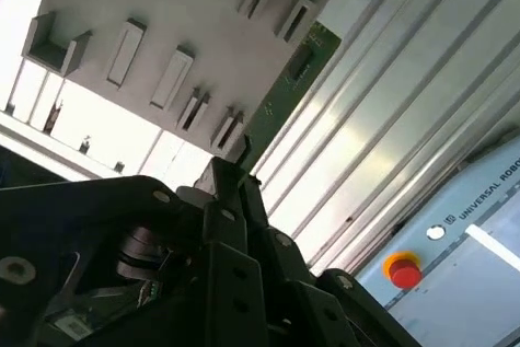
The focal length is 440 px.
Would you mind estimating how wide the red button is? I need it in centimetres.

3.1

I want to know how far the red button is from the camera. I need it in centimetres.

42.8

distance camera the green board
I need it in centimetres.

15.7

